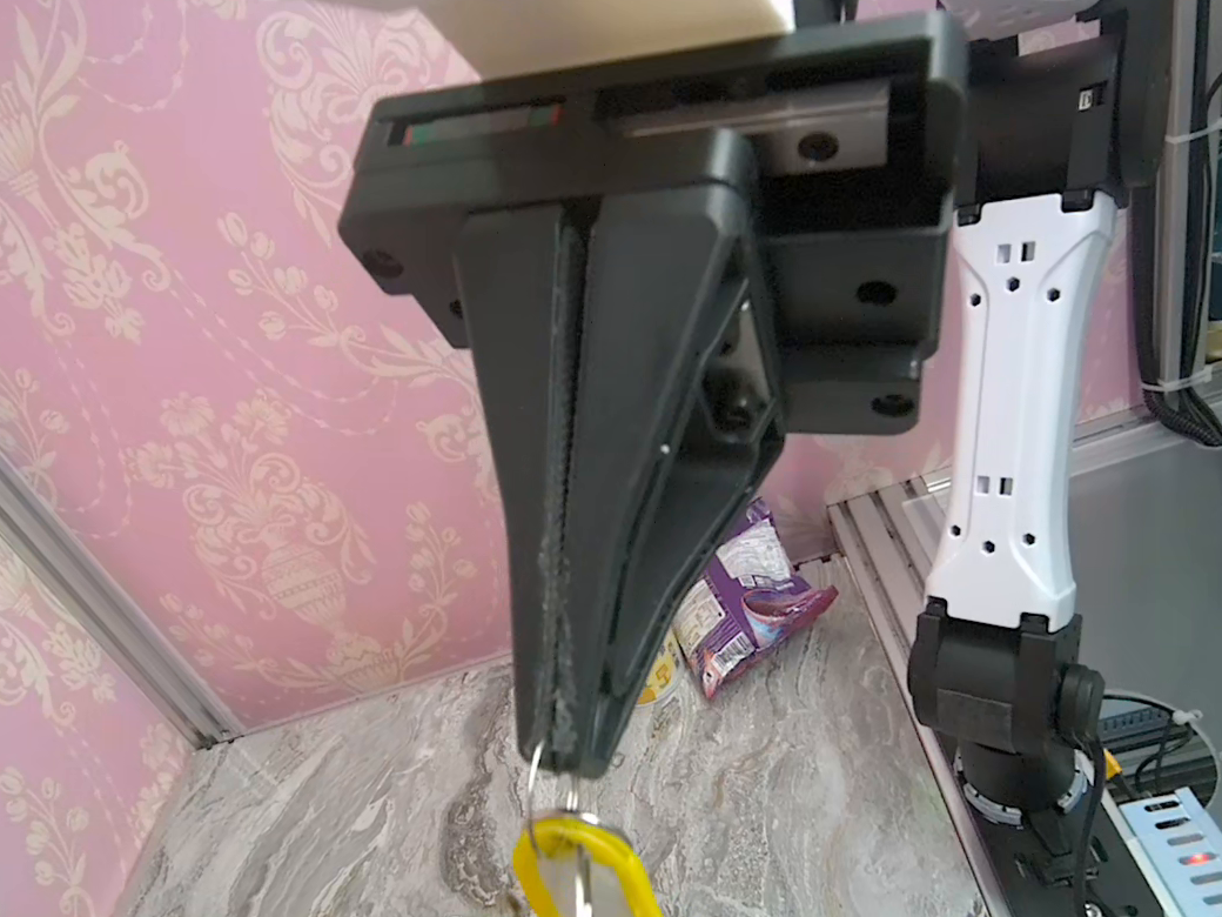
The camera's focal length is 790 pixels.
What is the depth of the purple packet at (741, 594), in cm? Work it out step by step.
True size ≈ 11.9 cm
Opposite edges: (680, 644), (787, 558)
Size in pixels = √((787 - 680)² + (644 - 558)²) = 137 px
Depth = focal length · true size / size in pixels = 790 · 11.9 / 137 = 68.6 cm
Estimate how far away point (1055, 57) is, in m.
0.36
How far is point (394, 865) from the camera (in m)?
0.65
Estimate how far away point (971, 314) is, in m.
0.39
